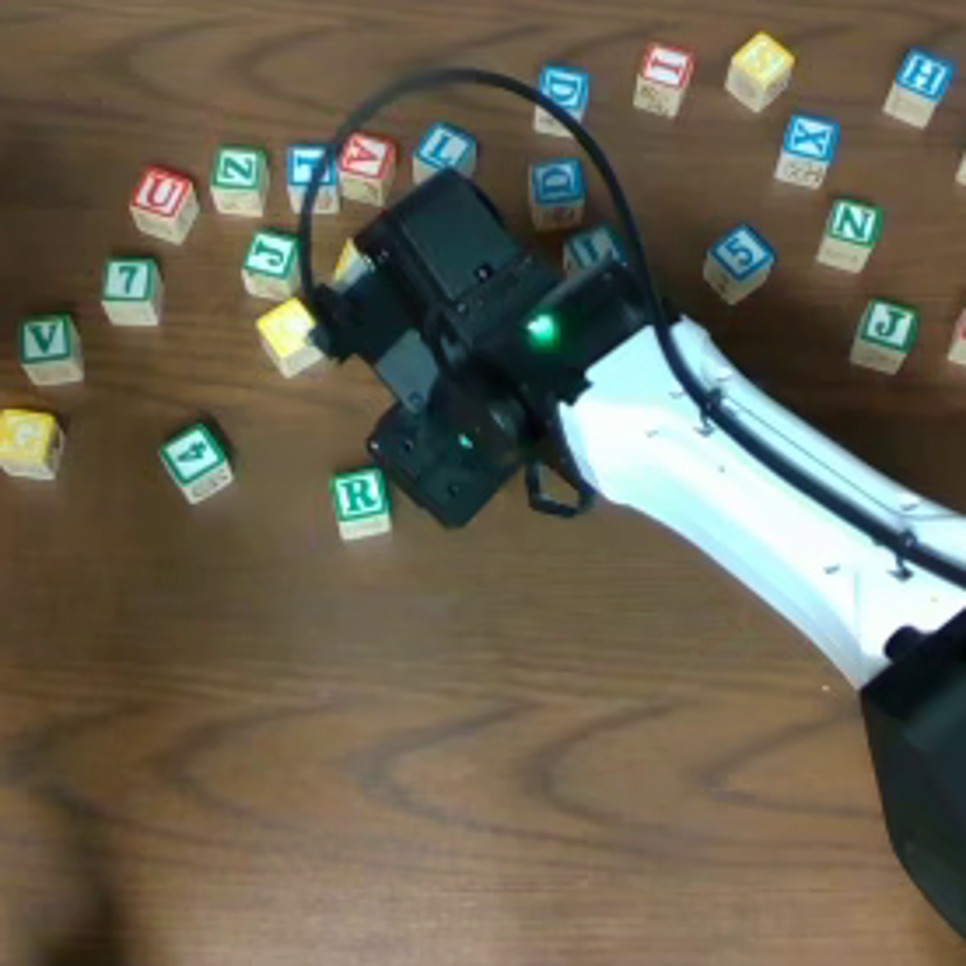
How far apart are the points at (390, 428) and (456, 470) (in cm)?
3.9
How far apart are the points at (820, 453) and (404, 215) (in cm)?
22.0
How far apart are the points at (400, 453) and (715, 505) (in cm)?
26.0
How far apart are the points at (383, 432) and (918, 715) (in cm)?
37.4
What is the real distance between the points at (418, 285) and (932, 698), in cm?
31.6
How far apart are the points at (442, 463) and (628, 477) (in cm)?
20.4
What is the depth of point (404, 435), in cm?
78.8
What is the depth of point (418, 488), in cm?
78.6
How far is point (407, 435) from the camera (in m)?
0.788
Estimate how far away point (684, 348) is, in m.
0.599
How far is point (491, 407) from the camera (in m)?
0.628
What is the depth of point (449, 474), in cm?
79.2
